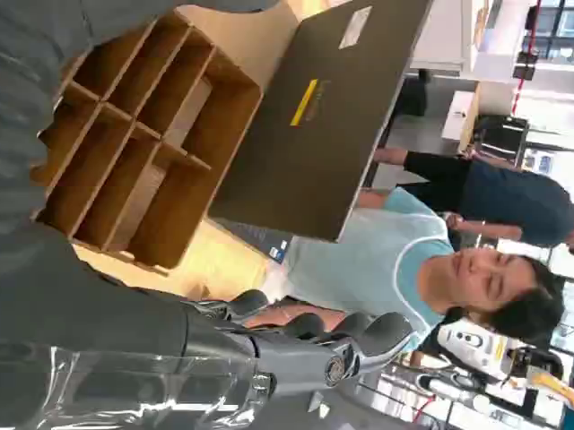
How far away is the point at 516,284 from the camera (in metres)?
0.767

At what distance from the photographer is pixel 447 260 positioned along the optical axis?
2.919 ft

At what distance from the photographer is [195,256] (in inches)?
22.16

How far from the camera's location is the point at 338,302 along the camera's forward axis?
3.392 feet

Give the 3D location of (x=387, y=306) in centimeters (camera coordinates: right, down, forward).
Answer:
(24.8, 22.6, 93.8)

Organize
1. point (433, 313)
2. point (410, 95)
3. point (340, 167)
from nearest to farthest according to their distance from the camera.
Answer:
1. point (340, 167)
2. point (433, 313)
3. point (410, 95)

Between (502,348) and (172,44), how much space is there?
2.182 meters

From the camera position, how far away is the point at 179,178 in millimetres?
374

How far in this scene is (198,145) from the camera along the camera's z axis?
38.2cm

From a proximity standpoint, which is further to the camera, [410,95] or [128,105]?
[410,95]

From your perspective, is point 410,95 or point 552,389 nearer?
point 552,389

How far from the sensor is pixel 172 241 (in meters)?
0.347

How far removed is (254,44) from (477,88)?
8.630 feet

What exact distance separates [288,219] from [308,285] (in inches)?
27.12

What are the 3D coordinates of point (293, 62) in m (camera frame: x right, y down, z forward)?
(0.011, -0.226, 0.576)

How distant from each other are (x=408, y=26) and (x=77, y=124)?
351mm

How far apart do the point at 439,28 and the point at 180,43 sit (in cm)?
47.1

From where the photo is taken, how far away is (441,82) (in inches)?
107.08

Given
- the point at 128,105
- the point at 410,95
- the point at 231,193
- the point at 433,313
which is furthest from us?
the point at 410,95

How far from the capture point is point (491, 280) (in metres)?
0.793

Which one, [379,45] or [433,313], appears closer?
[379,45]

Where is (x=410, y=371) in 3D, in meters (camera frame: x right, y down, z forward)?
(0.672, 0.853, 2.063)

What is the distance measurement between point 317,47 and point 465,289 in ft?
1.961
